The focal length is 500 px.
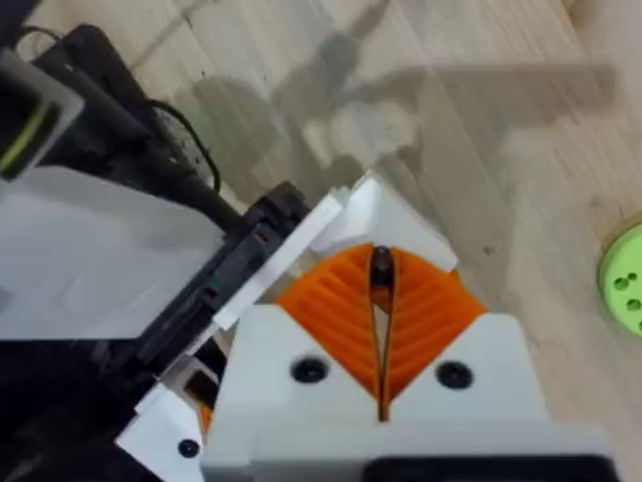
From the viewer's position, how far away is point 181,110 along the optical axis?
38.5 cm

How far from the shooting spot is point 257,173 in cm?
38.9

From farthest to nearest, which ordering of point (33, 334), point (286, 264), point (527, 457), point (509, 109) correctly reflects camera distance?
point (509, 109) > point (286, 264) > point (33, 334) > point (527, 457)

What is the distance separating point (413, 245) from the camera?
0.690 ft

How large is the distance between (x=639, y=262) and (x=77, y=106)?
0.350 metres

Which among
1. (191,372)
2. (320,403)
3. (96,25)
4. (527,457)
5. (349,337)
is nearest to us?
(527,457)

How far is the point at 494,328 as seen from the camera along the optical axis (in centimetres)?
13.2

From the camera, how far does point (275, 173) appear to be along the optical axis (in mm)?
386

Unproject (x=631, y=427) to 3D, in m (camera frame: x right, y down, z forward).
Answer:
(0.251, 0.151, 0.386)

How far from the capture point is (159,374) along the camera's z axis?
230mm

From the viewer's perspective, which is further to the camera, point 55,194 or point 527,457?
point 55,194

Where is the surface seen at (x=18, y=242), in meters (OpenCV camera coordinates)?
(-0.078, 0.000, 0.138)

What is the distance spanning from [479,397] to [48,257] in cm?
12.2

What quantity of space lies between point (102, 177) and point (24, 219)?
0.076 m

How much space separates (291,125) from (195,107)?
0.242 feet

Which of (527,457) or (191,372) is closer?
(527,457)

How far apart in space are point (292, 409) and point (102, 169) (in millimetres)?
140

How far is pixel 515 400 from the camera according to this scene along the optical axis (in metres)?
0.111

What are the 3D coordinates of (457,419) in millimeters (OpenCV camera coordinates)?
(29, 38, 106)

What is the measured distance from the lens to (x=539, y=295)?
371mm

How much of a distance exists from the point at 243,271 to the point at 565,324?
0.932 feet

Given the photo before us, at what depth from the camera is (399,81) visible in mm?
348
